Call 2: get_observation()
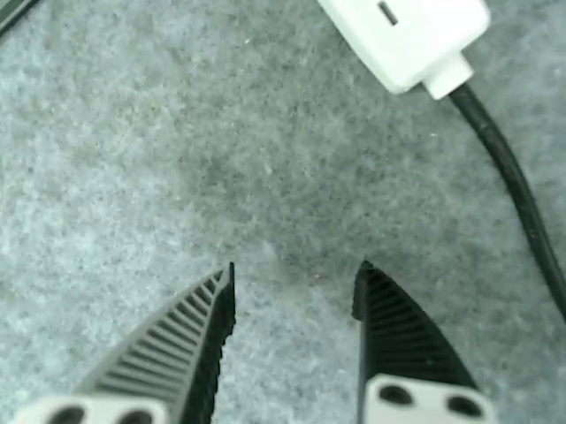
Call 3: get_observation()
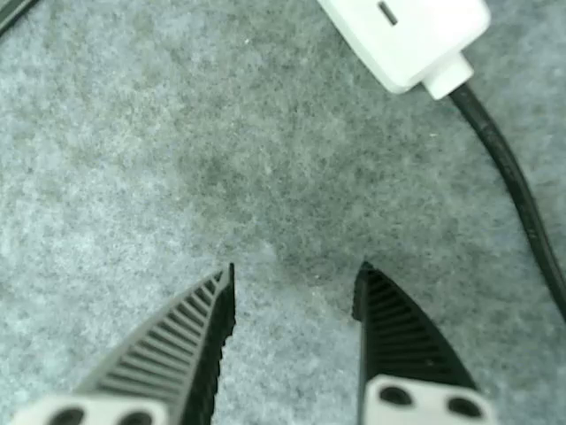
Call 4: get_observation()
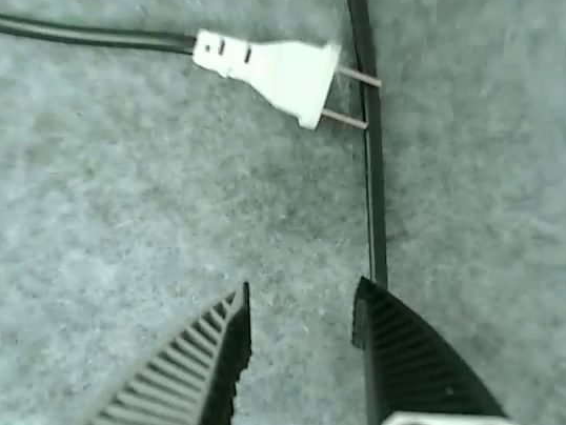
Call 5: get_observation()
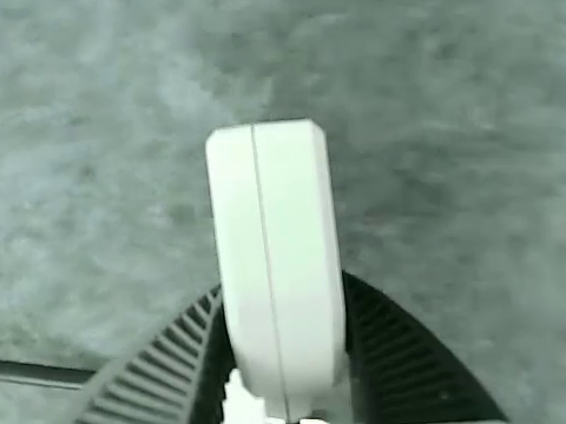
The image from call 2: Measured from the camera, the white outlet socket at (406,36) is 8.9 cm away.
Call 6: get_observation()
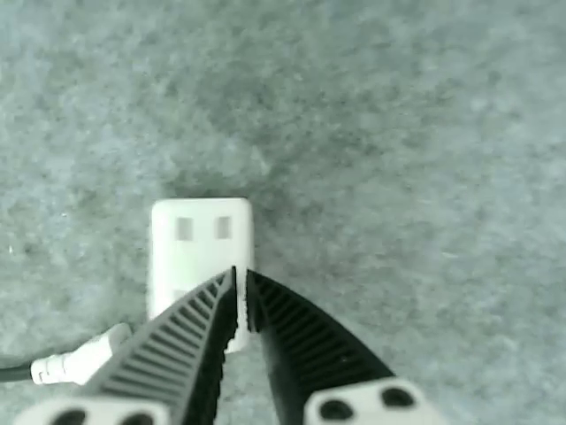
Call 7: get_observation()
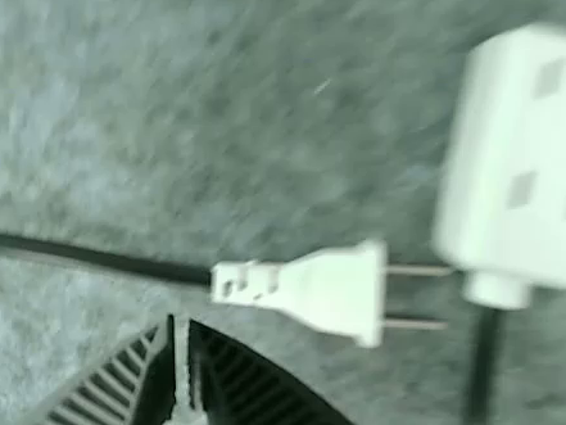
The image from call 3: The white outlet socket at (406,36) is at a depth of 8.9 cm.
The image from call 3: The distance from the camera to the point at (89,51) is 10.5 cm.
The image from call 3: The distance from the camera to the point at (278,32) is 10.0 cm.
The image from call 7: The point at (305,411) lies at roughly 9.5 cm from the camera.
